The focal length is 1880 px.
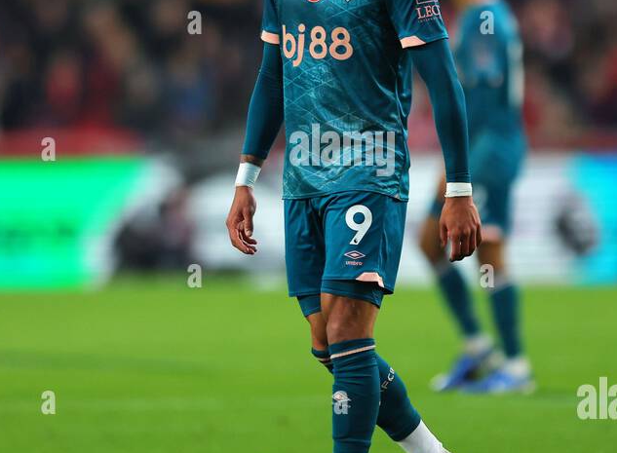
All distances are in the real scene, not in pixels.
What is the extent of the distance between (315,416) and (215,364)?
2.54m

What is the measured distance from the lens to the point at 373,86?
6.43m

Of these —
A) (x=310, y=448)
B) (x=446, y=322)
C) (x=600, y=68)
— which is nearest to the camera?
(x=310, y=448)

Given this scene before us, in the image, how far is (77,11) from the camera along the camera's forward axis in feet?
73.0

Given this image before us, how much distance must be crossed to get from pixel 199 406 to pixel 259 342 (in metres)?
3.30

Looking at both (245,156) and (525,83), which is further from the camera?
(525,83)

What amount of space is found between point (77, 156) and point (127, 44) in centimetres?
340

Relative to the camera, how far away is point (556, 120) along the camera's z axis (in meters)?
20.3

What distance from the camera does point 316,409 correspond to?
10136 millimetres

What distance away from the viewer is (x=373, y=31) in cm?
641

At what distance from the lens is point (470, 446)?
873cm

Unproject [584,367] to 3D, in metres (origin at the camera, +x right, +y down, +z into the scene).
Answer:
(1.76, 0.90, 11.93)

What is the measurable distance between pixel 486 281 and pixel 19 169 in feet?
23.8

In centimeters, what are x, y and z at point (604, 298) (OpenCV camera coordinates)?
(263, 64, 1666)

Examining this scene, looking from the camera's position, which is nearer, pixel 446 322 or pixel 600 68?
pixel 446 322

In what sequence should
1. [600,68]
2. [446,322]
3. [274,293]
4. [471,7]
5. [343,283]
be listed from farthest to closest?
[600,68], [274,293], [446,322], [471,7], [343,283]

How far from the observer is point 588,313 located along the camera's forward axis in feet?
50.6

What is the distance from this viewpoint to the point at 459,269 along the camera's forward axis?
11.8 metres

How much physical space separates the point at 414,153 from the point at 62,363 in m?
7.14

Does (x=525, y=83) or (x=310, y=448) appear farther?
(x=525, y=83)

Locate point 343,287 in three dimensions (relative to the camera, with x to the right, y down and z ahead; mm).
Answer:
(118, 206, 6300)

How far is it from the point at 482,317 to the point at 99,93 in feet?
25.9

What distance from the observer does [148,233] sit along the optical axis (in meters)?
18.7
